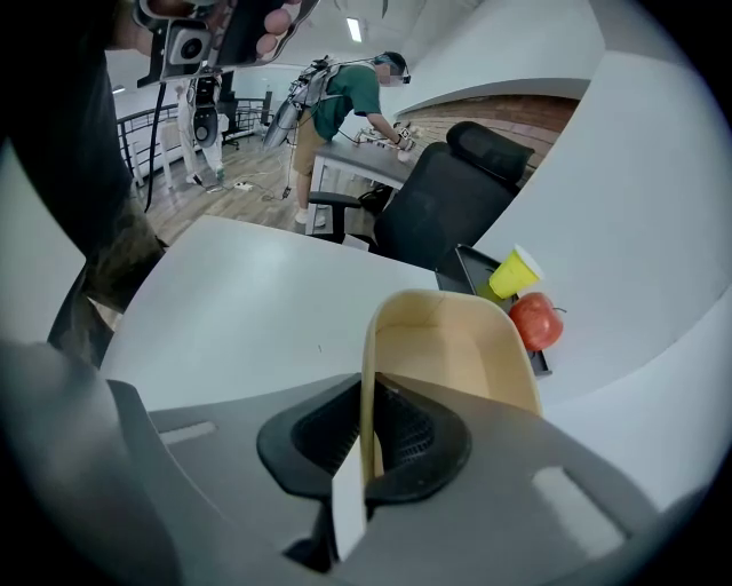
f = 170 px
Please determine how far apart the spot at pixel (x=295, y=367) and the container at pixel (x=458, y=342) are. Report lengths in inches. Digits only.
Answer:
6.6
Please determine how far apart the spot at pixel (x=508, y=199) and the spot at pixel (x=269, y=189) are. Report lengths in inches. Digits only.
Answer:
91.7
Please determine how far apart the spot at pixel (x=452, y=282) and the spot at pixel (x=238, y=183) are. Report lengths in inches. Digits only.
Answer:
101.8
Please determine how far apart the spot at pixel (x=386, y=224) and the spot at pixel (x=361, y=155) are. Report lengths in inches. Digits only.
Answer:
22.7
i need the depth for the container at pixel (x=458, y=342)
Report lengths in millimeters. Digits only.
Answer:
144
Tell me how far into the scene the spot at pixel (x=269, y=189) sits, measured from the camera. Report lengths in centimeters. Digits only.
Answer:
179.8
